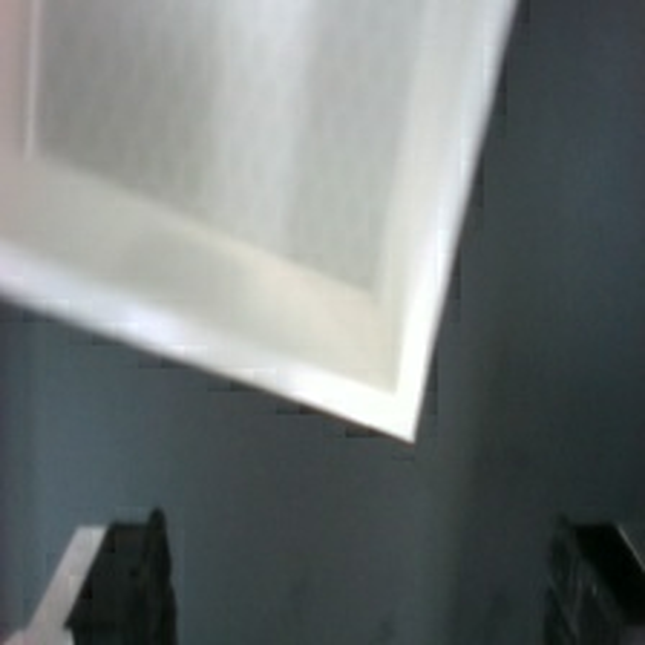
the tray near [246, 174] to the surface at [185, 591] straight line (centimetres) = 8.2
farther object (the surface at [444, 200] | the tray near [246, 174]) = tray near [246, 174]
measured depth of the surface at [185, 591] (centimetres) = 15.2
